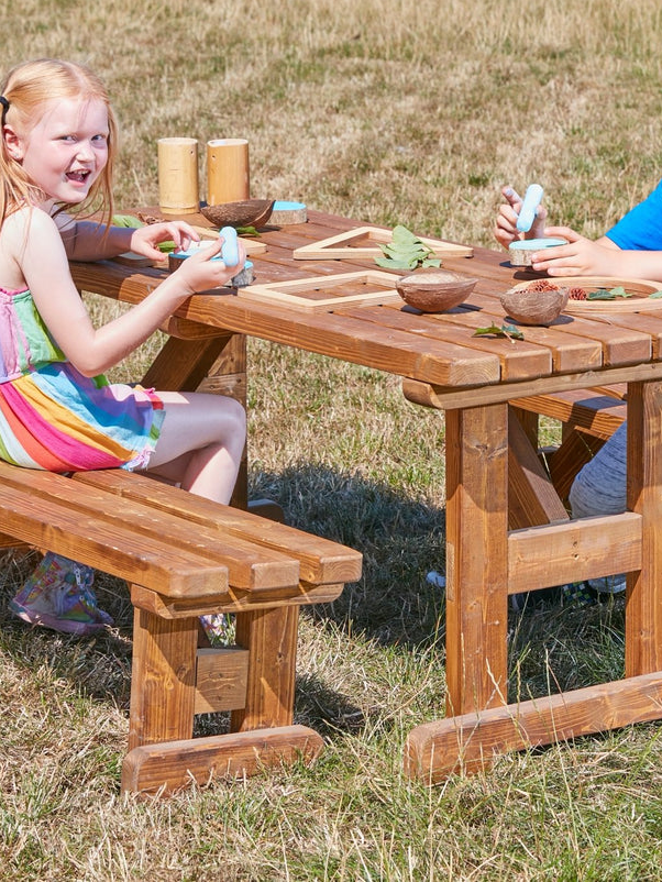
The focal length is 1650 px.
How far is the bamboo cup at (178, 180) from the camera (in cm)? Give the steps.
Endpoints: (177, 136), (179, 215)
Physical size ≈ 20.8 cm
Size in the image = sqrt((179 - 177)^2 + (215 - 136)^2) = 79 px
Depth = focal length * physical size / size in the image = 1650 * 20.8 / 79 = 434.4 cm
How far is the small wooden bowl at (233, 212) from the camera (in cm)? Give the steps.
Endpoints: (200, 212), (272, 209)
Physical size ≈ 17.9 cm
Size in the image = sqrt((272 - 200)^2 + (212 - 209)^2) = 72 px
Depth = focal length * physical size / size in the image = 1650 * 17.9 / 72 = 410.2 cm
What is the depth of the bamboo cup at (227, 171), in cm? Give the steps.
Endpoints: (227, 138), (228, 202)
Physical size ≈ 17.0 cm
Size in the image = sqrt((228 - 227)^2 + (202 - 138)^2) = 64 px
Depth = focal length * physical size / size in the image = 1650 * 17.0 / 64 = 438.3 cm
